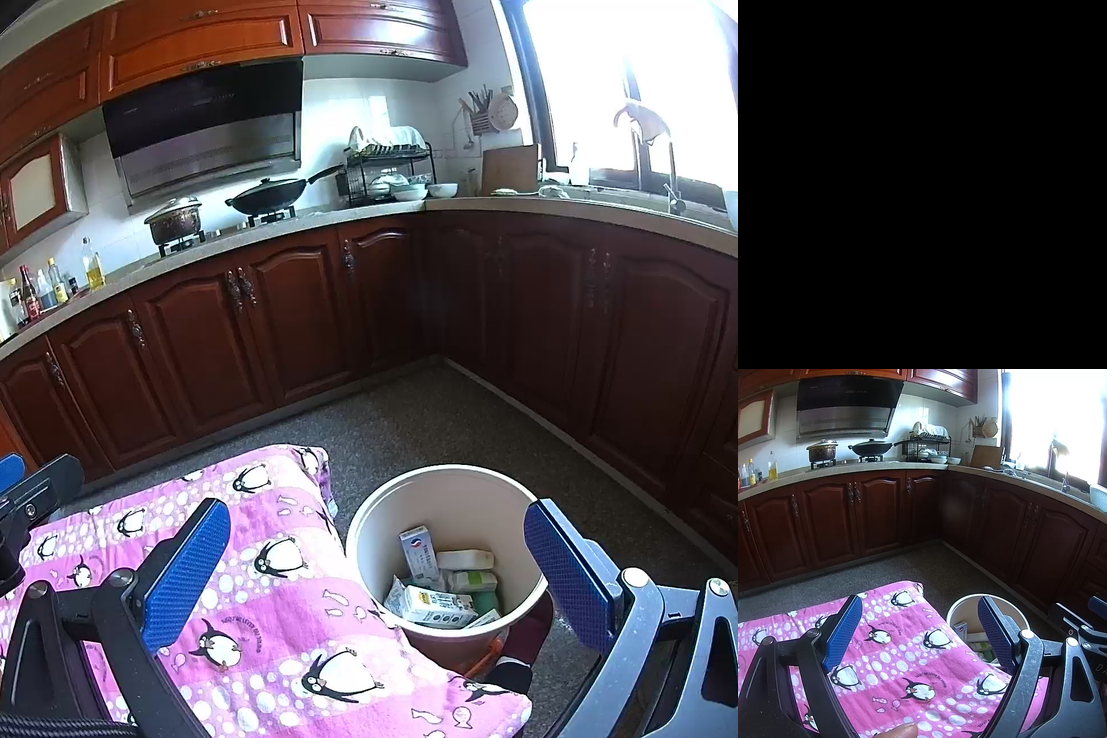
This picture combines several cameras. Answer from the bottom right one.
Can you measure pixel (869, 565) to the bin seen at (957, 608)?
107.2 centimetres.
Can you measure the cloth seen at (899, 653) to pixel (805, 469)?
160.4 centimetres.
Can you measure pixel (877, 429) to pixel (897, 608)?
168.4 centimetres.
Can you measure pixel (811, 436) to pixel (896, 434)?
86.9 centimetres.
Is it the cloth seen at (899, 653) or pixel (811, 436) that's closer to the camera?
The cloth seen at (899, 653).
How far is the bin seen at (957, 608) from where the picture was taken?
52.7 centimetres.
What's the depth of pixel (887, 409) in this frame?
121.4 centimetres.
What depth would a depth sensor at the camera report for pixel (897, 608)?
38.9 centimetres.
